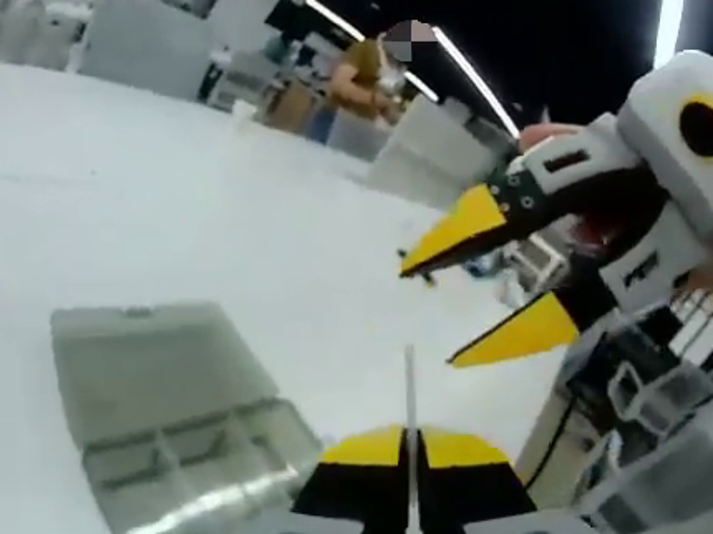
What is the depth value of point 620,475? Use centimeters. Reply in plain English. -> That's 74.5cm.
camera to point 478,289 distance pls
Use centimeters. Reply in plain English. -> It's roughly 91.5cm from the lens.
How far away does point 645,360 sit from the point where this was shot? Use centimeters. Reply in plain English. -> Point 645,360 sits about 197.0cm away.
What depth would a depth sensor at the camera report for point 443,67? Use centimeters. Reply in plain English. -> 429.8cm or so.
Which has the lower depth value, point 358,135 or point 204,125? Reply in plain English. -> Point 204,125 is closer to the camera.
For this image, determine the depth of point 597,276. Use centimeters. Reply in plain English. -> That's 11.5cm.
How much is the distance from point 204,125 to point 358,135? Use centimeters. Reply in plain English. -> Close to 84.9cm.
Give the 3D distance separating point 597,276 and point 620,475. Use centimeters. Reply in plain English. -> Estimated: 117.9cm.
